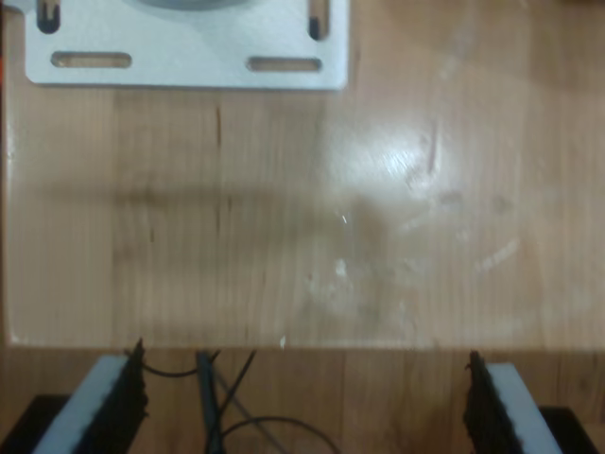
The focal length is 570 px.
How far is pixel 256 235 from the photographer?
241 mm

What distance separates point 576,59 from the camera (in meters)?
0.25

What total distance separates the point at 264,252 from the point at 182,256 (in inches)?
1.32

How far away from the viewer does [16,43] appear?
0.734 ft

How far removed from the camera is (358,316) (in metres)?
0.25

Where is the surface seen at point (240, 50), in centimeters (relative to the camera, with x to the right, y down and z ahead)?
(-2.7, -6.9, 23.0)

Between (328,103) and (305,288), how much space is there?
3.09 inches

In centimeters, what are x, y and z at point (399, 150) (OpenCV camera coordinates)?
(3.8, -3.1, 24.5)

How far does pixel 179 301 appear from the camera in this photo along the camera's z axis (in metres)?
0.24

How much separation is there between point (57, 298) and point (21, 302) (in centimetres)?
1.4

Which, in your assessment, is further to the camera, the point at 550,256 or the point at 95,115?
the point at 550,256

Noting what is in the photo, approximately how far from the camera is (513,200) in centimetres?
25.2

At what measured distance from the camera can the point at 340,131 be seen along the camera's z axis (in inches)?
9.52

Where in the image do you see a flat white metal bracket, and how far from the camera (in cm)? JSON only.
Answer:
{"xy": [189, 47], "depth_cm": 22.7}

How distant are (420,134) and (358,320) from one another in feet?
0.27

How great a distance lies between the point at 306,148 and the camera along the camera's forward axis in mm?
241
